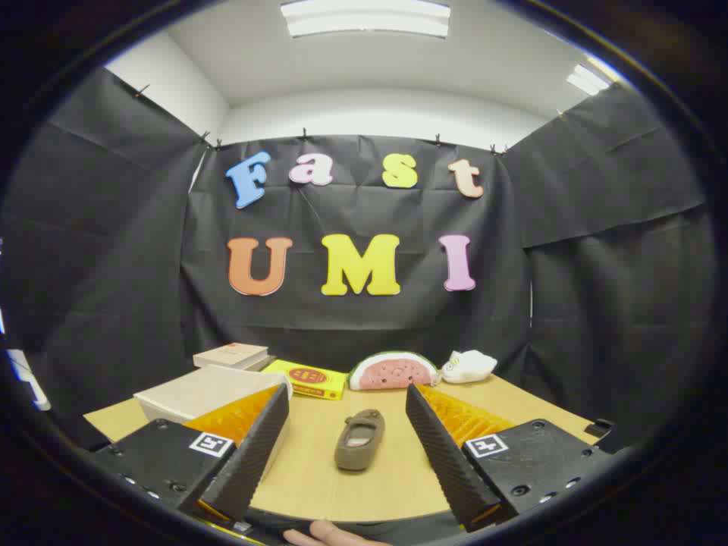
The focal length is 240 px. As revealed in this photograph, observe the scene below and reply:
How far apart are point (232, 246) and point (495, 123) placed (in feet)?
6.880

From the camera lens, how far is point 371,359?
753 millimetres

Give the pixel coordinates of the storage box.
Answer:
(199, 392)

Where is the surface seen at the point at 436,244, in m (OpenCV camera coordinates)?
(0.350, -0.158, 1.140)

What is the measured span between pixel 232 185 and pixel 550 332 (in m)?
1.969

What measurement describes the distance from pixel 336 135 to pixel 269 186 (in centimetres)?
54.4

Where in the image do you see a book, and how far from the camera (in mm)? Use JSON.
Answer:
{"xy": [231, 355], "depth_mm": 684}

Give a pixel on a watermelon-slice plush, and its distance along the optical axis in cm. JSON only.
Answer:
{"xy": [393, 371], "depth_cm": 72.3}

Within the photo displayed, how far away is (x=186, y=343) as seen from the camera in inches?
37.95

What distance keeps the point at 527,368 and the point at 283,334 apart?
125.7cm

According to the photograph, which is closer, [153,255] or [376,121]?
[153,255]

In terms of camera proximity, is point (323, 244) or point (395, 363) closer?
point (395, 363)

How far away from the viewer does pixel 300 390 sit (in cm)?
63.0

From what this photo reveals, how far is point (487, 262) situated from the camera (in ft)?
3.710

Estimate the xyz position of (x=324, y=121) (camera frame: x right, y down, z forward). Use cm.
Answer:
(-26.0, -117.9, 133.1)

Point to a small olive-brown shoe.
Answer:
(359, 439)

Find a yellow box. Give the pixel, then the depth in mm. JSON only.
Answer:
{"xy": [309, 378], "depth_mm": 700}

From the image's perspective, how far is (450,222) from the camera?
116.2cm

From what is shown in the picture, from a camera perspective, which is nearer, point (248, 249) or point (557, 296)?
point (557, 296)

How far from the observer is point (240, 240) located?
1.150 metres

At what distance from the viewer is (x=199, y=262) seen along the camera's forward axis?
106.9 centimetres

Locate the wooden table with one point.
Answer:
(389, 478)

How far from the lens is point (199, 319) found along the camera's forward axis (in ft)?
3.333
